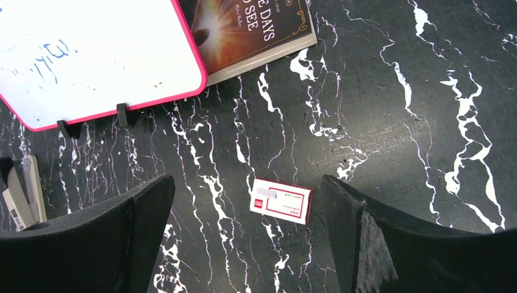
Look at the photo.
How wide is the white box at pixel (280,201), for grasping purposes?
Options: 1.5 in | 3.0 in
1.5 in
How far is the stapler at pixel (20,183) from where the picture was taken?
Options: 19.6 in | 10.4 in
19.6 in
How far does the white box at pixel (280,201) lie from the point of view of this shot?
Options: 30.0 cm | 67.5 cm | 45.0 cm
30.0 cm
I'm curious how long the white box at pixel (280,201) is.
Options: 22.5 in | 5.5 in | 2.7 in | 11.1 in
2.7 in
